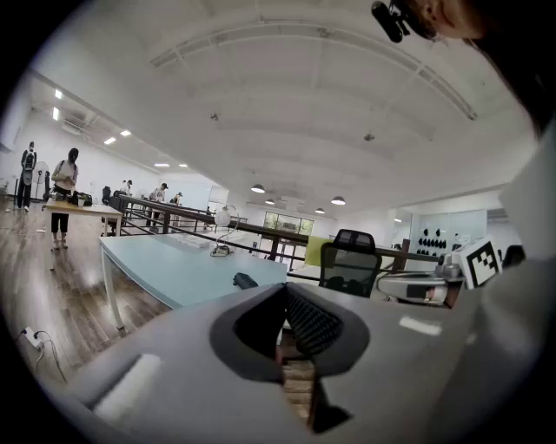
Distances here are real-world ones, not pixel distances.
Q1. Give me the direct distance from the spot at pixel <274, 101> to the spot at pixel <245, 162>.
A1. About 2.7m

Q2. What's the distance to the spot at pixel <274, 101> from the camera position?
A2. About 2.1m

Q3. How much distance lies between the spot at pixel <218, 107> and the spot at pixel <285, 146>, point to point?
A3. About 2.1m

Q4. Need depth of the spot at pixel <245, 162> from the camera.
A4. About 4.6m

